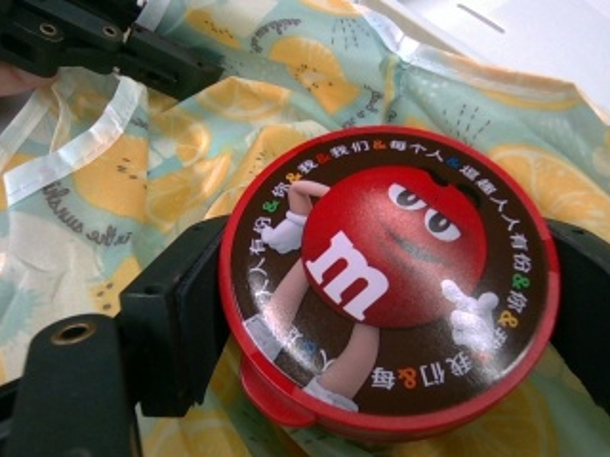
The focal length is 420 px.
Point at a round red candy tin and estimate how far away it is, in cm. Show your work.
Pixel: (389, 259)
Edges: (222, 282), (557, 282)
Size in pixels = 557 - 222 = 335 px
Real size ~ 6.6 cm
Depth = focal length * real size / size in pixels = 420 * 6.6 / 335 = 8.3 cm
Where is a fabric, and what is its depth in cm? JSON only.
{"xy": [119, 162], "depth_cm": 11.5}
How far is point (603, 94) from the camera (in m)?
0.202
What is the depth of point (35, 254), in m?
0.098
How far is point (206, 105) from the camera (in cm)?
18.4
